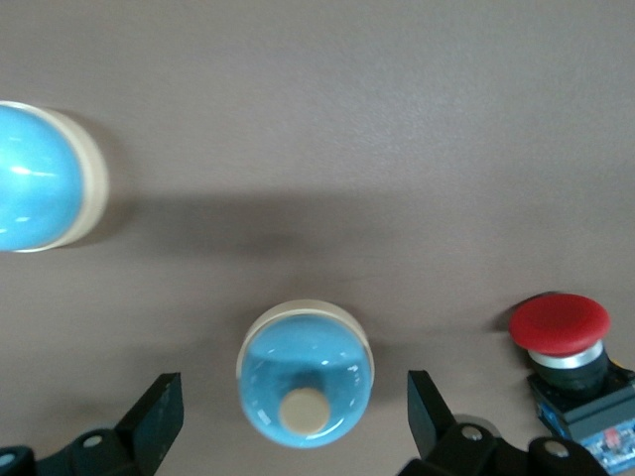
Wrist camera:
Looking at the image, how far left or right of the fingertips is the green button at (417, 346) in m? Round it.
Not in the image.
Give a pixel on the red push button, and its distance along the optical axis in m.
(563, 340), 0.15 m
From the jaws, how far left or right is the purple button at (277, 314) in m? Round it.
Purple button not visible.
